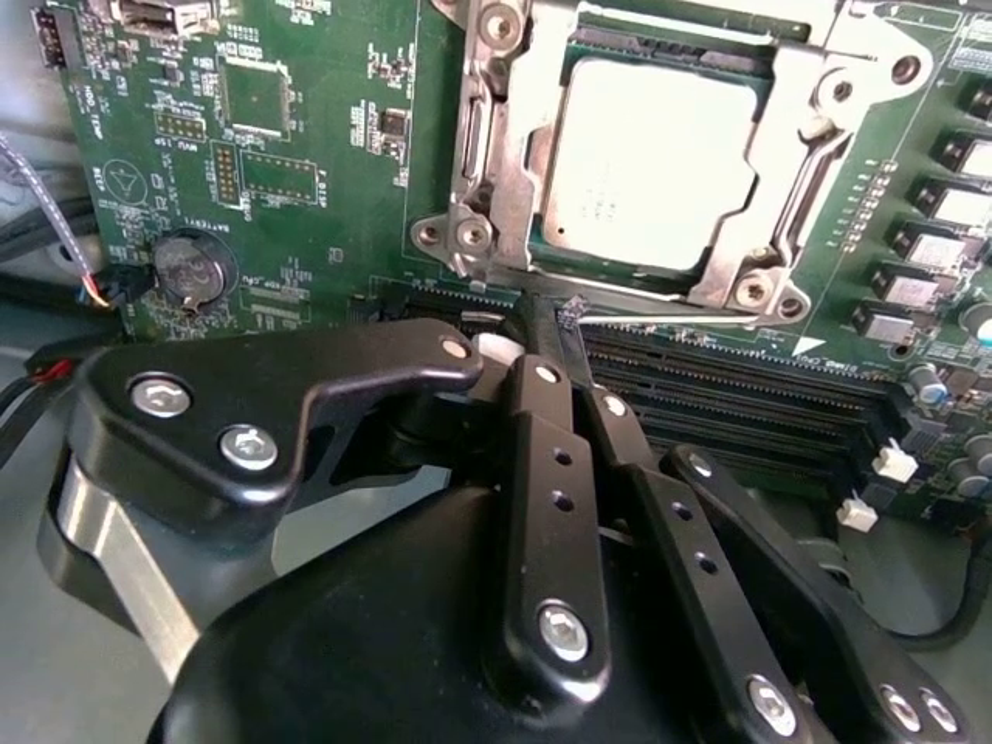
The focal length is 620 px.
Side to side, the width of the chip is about 4.3 centimeters.
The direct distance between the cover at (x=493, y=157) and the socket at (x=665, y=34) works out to 4.3 centimeters.
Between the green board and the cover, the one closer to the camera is the cover.
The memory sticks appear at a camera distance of 17.2 centimeters.
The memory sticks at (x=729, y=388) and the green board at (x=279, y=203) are 13.2 centimeters apart.
